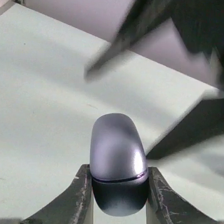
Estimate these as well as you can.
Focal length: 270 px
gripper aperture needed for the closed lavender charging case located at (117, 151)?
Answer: Roughly 26 millimeters.
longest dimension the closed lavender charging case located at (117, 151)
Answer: I'd put the closed lavender charging case located at (117, 151) at 51 millimeters.
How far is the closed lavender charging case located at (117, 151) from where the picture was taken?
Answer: The closed lavender charging case located at (117, 151) sits about 123 millimeters away.
